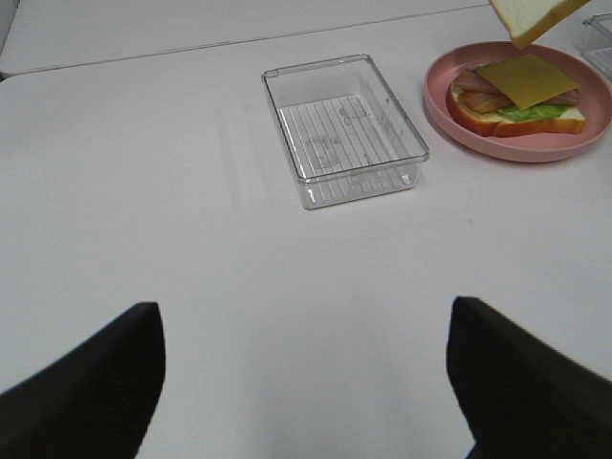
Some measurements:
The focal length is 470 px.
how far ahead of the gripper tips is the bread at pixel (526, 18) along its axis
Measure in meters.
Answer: 0.380
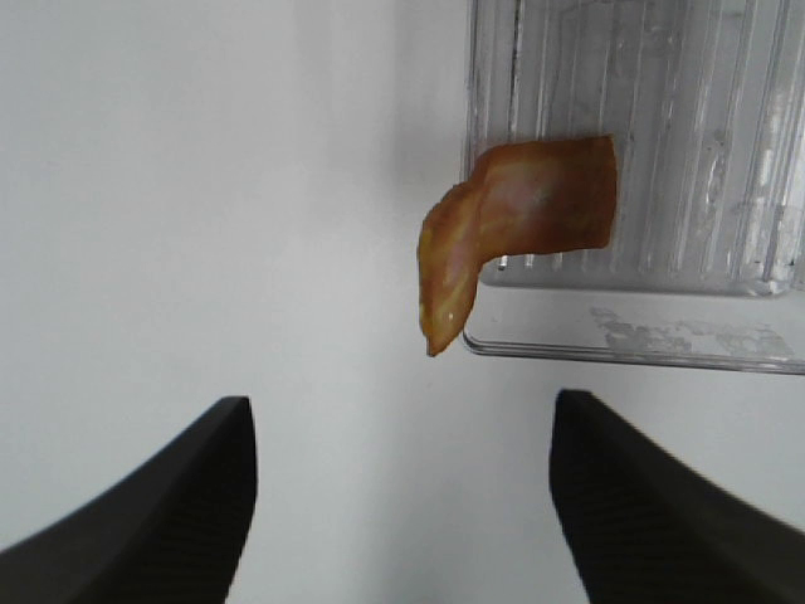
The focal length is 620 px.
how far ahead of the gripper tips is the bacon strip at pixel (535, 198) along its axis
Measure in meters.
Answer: 0.126
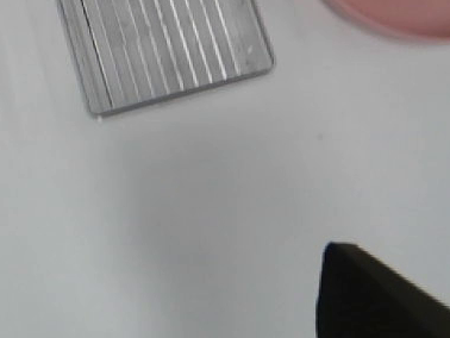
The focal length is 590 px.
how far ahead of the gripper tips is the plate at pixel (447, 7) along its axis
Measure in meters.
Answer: 0.341
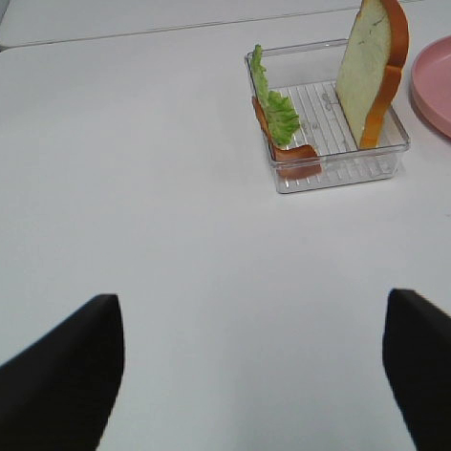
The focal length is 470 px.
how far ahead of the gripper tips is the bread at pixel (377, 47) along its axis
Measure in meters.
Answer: 0.367
